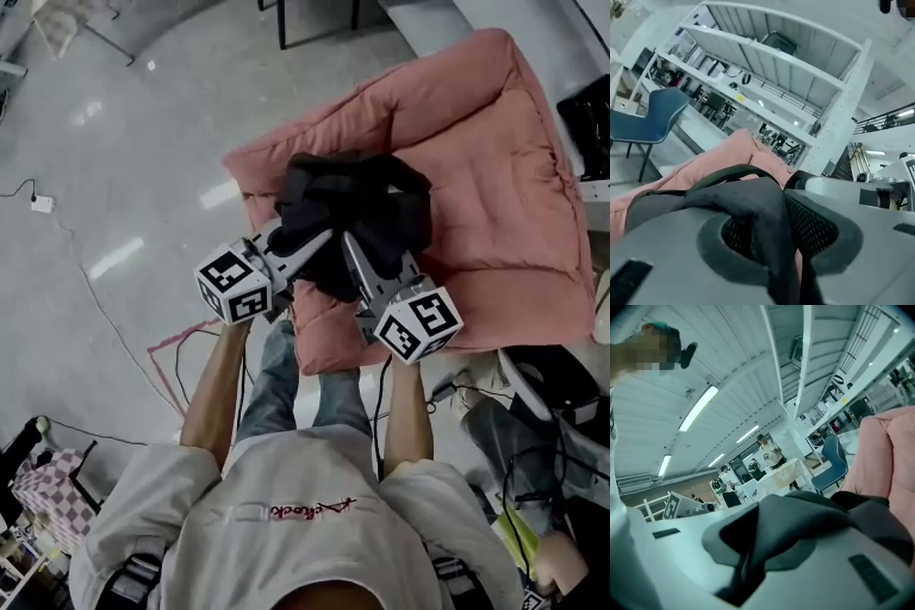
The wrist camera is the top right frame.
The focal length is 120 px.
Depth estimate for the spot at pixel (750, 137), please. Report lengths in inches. Around 22.4 inches
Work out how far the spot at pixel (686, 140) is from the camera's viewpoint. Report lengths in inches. Around 64.7 inches
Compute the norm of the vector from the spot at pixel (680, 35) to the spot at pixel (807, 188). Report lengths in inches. Around 221.3 inches
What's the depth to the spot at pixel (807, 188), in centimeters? Around 11.3 centimeters
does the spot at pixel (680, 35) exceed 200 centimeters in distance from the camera Yes
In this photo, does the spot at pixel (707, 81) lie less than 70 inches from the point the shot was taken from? Yes
